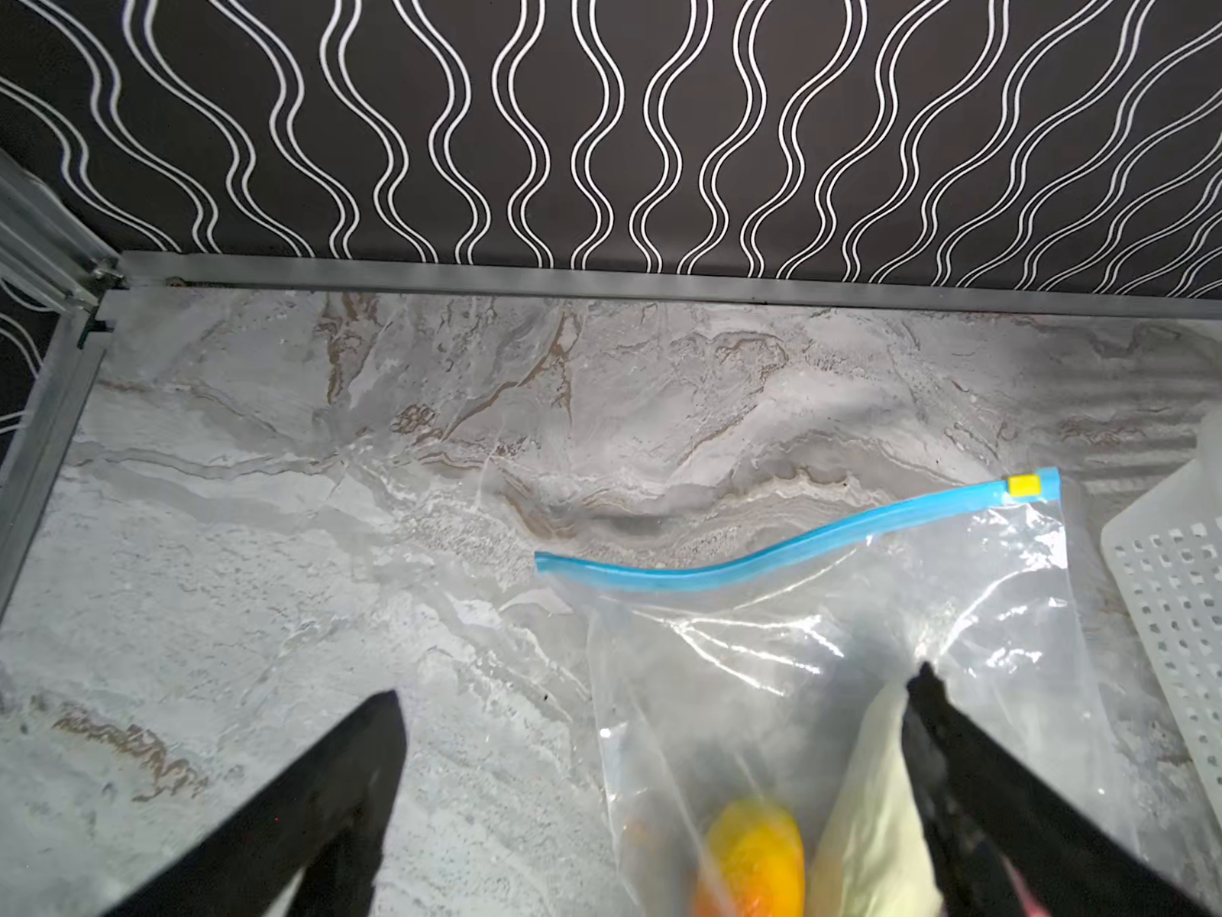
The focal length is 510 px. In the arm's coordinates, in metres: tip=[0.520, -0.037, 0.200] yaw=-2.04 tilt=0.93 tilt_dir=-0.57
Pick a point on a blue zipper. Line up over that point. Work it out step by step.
Blue zipper: pixel (601, 578)
Spot straight below the gripper: (603, 710)
Offset right in the picture ≈ -0.003 m
Offset up in the picture ≈ 0.061 m
Picture right, in the arm's axes = (cos(yaw), sin(yaw)) = (cos(-2.04), sin(-2.04)) = (-0.452, -0.892)
Picture up, in the arm's axes = (-sin(yaw), cos(yaw)) = (0.892, -0.452)
Move = offset right × picture right + offset up × picture up = -0.003 × (-0.452, -0.892) + 0.061 × (0.892, -0.452) = (0.056, -0.025) m
Target = tip + move = (0.520, -0.037) + (0.056, -0.025) = (0.576, -0.062) m
Length of the move = √(0.056² + (-0.025)²) = 0.061 m
Lined up already (within 0.02 m)? 0.061 ≥ 0.02, so no
